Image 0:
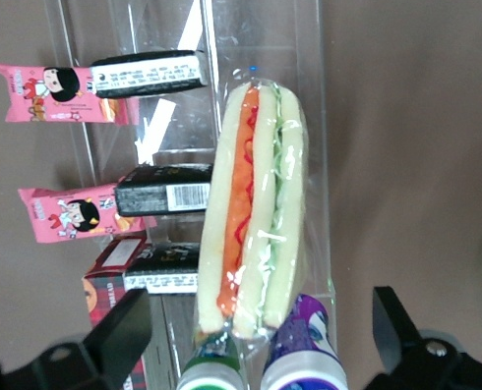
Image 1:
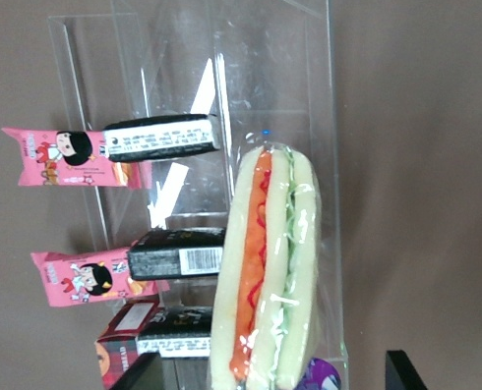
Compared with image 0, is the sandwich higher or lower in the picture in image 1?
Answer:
lower
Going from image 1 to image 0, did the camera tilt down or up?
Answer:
down
